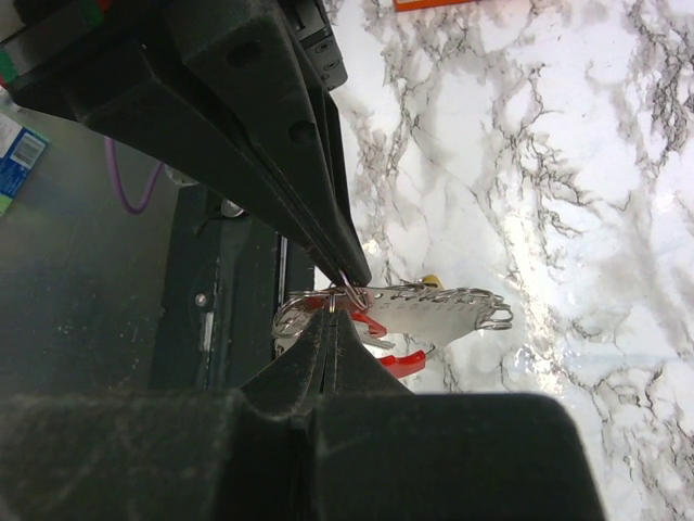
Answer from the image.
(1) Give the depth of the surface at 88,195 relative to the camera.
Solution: 0.517 meters
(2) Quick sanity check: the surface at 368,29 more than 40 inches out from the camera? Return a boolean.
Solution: False
